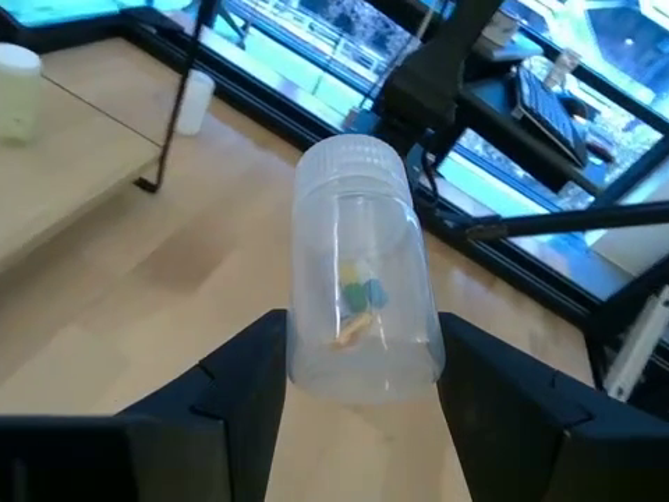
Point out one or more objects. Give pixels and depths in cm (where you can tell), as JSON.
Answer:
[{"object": "white cap", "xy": [351, 151], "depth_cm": 11.7}, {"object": "clear medicine bottle", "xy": [358, 265]}]

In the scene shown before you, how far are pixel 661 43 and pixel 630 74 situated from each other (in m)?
0.201

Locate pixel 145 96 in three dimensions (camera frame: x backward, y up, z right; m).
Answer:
(-0.494, 0.171, -0.210)

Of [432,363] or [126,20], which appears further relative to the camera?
[126,20]

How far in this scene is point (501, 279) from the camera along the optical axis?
1.958 feet

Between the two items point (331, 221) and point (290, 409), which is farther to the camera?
point (290, 409)

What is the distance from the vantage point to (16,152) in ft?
0.978

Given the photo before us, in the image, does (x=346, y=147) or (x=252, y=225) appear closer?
(x=346, y=147)

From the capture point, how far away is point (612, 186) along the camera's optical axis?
10.393 ft

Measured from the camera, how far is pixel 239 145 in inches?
20.54

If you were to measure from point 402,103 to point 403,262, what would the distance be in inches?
17.04

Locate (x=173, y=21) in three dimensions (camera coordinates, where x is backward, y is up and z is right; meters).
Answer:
(-0.609, 0.313, -0.220)

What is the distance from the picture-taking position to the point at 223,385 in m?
0.067

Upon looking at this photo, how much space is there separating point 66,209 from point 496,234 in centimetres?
48.2

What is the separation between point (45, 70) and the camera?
0.443 meters

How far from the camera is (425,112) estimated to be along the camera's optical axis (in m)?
0.492

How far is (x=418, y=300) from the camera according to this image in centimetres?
9.4

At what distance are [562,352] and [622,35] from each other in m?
2.907
